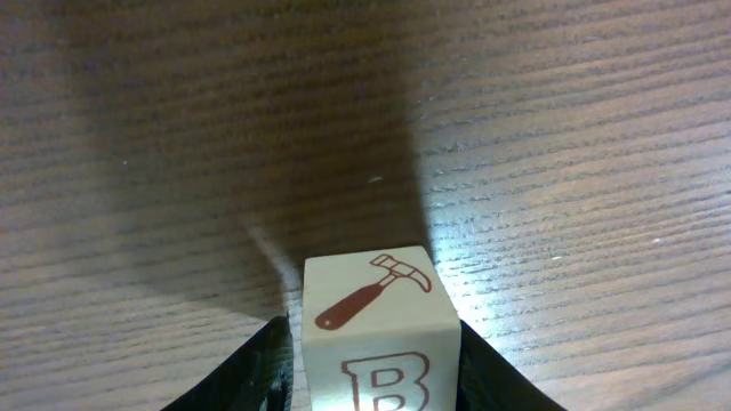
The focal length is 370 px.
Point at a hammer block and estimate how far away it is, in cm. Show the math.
Position in the image: (382, 330)
Edge pixels: (302, 328), (459, 328)
Size in pixels = 459 − 302 = 157 px
Actual size ≈ 3.1 cm
Depth = focal length × actual size / size in pixels = 370 × 3.1 / 157 = 7.3 cm
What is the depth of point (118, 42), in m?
0.07
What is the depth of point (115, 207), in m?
0.08
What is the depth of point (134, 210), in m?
0.08
